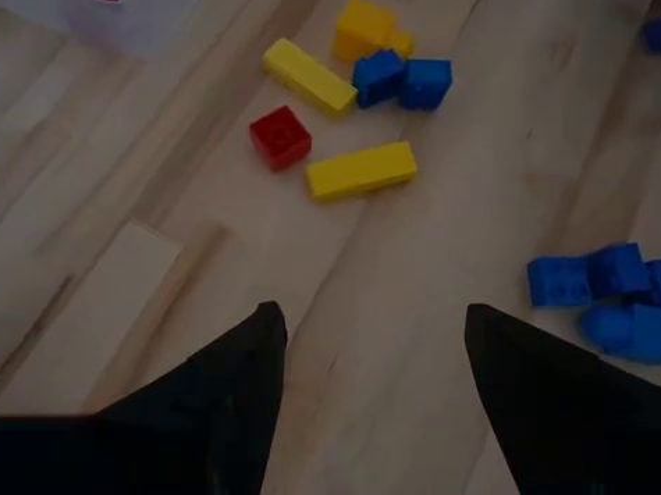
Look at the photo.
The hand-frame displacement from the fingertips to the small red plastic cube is 2.1 inches left, 0.9 inches up and 8.5 inches forward.
